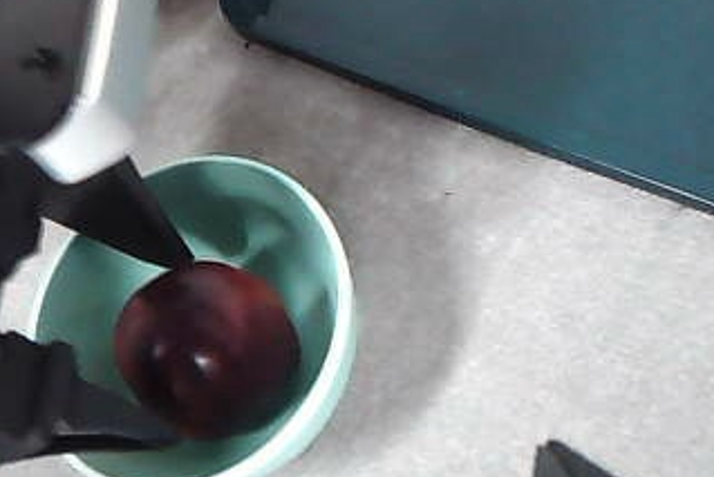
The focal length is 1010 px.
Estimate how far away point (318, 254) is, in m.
0.353
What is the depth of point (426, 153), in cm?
38.8
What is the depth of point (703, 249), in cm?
33.7
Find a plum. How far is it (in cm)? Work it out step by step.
Pixel: (207, 345)
Endpoints: (168, 270), (249, 431)
Apparent span = √((249 - 168)² + (431 - 270)²) = 180 px
Actual span ≈ 6.0 cm
Depth = focal length · actual span / apparent span = 1010 · 6.0 / 180 = 33.7 cm
